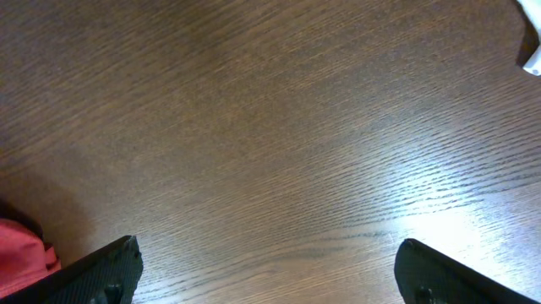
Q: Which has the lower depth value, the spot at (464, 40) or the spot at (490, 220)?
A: the spot at (464, 40)
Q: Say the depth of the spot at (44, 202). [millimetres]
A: around 229 mm
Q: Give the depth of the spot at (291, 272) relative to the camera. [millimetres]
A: around 239 mm
